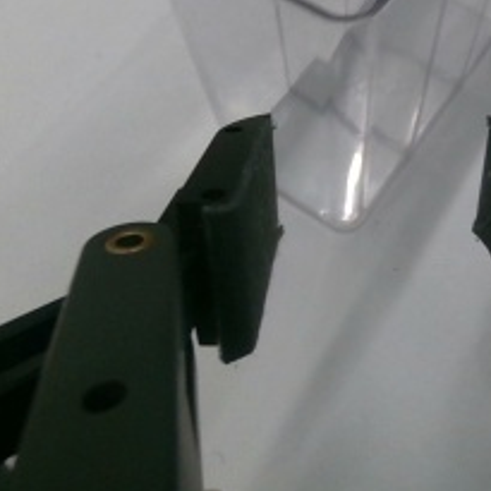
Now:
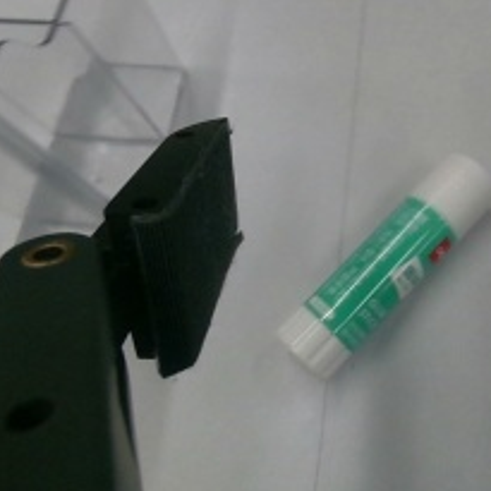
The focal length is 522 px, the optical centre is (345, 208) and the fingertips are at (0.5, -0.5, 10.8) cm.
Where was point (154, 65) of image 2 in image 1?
[471, 9]
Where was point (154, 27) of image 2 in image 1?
out of view
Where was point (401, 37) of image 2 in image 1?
out of view
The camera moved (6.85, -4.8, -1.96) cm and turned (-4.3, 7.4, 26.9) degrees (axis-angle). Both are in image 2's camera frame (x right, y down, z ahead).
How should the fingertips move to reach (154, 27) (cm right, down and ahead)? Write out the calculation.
Same point in image 1: out of view, so can't triangulate
Depth by eye ≈ 21.9 cm
Right of the camera = (x − centre x) × depth ÷ focal length = (154 − 345) × 21.9 ÷ 522 = -8.0 cm
Down from the camera = (y − centre y) × depth ÷ focal length = (27 − 208) × 21.9 ÷ 522 = -7.6 cm
Offset = (right, down, depth) − fingertips = (-8.0, -7.6, 21.9) − (0.5, -0.5, 10.8) = (-8.5, -7.1, 11.1) cm
Between the fingers? no
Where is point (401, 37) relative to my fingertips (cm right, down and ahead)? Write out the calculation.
Same point in image 1: out of view, so can't triangulate
Depth by eye ≈ 24.7 cm
Right of the camera = (x − centre x) × depth ÷ focal length = (401 − 345) × 24.7 ÷ 522 = 2.6 cm
Down from the camera = (y − centre y) × depth ÷ focal length = (37 − 208) × 24.7 ÷ 522 = -8.1 cm
Offset = (right, down, depth) − fingertips = (2.6, -8.1, 24.7) − (0.5, -0.5, 10.8) = (2.1, -7.6, 13.9) cm
Between the fingers? no
